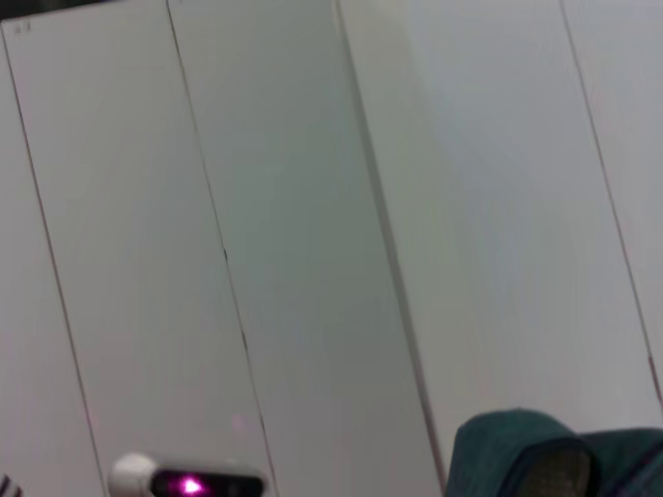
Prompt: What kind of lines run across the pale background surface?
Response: Thin dark seams

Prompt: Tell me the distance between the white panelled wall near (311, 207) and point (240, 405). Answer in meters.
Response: 0.49

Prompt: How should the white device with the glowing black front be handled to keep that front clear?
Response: Hold its white casing, not the front

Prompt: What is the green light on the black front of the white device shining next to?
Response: The light on the device's black front is pinkish-purple, not green.

